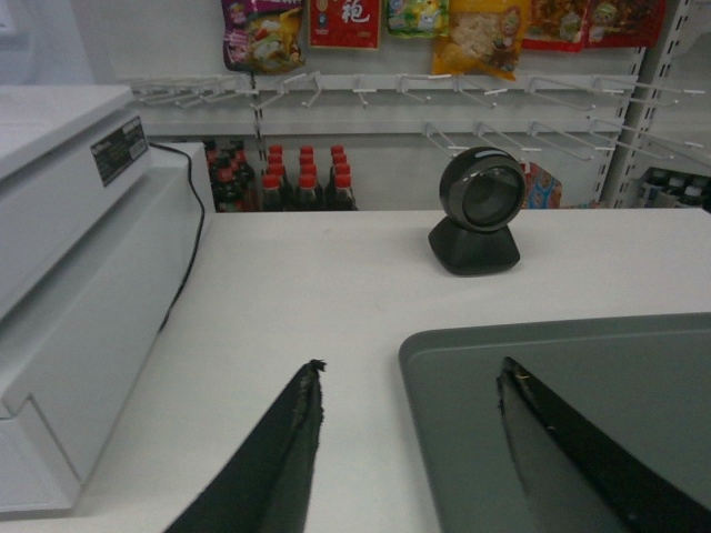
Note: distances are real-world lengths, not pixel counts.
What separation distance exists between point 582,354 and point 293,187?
788 mm

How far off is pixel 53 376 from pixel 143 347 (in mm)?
125

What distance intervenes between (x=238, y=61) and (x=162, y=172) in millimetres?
609

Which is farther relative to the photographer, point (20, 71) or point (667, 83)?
point (667, 83)

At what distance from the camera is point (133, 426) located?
33.6 centimetres

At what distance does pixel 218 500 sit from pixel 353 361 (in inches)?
13.38

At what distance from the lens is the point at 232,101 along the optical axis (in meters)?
1.052

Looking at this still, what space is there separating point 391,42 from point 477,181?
66.4 centimetres

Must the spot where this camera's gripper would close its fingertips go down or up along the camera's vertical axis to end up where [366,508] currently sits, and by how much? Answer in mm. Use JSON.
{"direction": "down", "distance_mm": 127}

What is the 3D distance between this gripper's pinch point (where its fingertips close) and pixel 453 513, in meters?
0.224

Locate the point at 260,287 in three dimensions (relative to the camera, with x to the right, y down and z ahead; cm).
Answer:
(-11.4, 1.5, 49.8)

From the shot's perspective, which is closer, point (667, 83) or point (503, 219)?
point (503, 219)

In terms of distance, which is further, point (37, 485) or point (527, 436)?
point (37, 485)

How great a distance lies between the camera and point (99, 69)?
51.3cm

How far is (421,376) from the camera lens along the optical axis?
1.238 ft

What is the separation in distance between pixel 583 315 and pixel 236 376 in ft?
1.139

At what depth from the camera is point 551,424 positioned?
77 millimetres

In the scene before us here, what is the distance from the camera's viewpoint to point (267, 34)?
0.932m

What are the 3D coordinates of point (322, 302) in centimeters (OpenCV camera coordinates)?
(-4.3, 3.0, 47.6)

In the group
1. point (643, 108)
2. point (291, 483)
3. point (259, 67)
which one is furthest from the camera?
point (643, 108)

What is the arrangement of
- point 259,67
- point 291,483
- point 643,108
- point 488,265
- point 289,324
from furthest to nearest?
point 643,108 > point 259,67 > point 488,265 > point 289,324 > point 291,483

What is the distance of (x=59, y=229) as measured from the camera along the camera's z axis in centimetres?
28.9

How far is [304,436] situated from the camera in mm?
83

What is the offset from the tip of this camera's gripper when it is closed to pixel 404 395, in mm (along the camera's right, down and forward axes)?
(25, 77, 265)

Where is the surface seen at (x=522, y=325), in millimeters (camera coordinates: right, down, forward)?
(146, 48, 413)

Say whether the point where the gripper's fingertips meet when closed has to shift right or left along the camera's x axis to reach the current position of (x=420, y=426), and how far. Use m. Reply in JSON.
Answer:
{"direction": "right", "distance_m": 0.032}

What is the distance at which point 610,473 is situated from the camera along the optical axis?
66 millimetres
